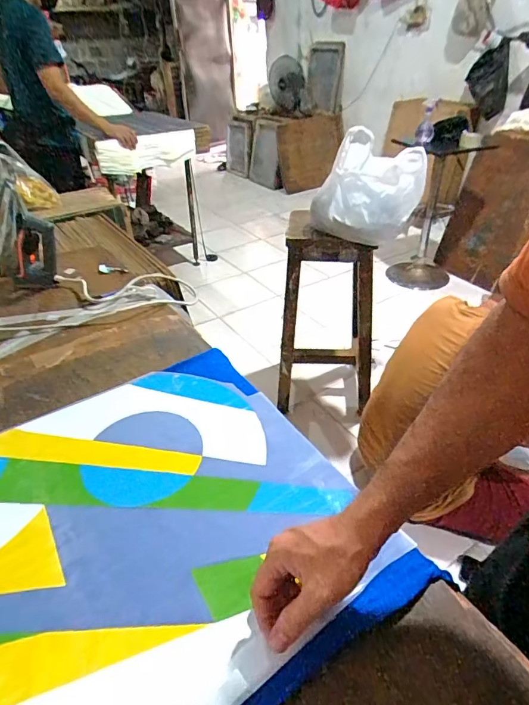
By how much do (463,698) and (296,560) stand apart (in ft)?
0.599

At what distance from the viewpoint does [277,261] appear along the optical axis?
2.920 meters

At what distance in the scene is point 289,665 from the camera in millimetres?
386

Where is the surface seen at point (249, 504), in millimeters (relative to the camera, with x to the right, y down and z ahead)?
(-19, 186, 537)

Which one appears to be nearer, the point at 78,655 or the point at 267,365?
the point at 78,655

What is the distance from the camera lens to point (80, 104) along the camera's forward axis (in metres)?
2.090

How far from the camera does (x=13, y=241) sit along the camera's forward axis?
3.233 ft

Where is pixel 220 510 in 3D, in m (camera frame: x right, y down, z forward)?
(-0.052, 0.189, 0.522)

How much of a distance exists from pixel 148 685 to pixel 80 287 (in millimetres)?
801

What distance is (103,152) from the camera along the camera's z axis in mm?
2121

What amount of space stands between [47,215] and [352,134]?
3.357ft

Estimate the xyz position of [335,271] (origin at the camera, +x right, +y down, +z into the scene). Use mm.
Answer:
(442, -505, 2715)

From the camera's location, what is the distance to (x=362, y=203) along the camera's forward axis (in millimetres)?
1210

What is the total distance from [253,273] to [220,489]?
236.7cm

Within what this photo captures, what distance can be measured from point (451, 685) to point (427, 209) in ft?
8.695

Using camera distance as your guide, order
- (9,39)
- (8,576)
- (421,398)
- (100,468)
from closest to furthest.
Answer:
(8,576) → (100,468) → (421,398) → (9,39)

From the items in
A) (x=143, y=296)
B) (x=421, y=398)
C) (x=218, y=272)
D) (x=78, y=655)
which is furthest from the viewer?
(x=218, y=272)

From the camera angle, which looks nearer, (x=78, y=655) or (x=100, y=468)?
(x=78, y=655)

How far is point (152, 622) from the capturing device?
429 mm

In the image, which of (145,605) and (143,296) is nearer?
(145,605)

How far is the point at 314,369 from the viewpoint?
6.913 ft

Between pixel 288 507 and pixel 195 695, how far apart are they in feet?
0.673

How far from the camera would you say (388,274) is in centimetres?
279.2
